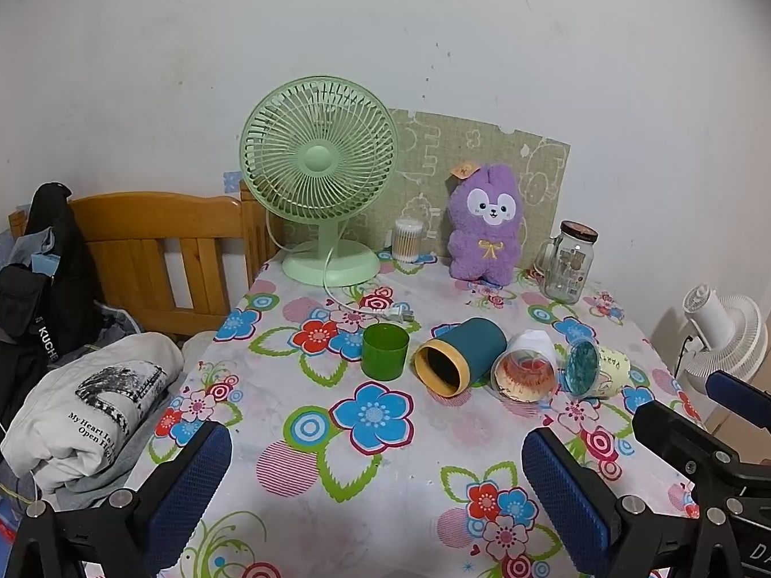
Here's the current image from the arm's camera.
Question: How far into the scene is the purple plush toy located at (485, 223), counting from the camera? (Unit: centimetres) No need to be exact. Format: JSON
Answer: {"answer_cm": 57}

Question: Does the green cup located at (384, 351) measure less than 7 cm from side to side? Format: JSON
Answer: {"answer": true}

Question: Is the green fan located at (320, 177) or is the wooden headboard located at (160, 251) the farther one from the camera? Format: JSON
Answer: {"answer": "wooden headboard"}

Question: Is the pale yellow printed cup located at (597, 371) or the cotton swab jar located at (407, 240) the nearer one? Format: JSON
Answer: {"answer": "pale yellow printed cup"}

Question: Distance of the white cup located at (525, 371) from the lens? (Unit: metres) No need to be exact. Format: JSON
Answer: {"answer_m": 0.38}

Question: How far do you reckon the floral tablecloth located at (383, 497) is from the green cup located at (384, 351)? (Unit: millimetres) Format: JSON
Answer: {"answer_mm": 154}

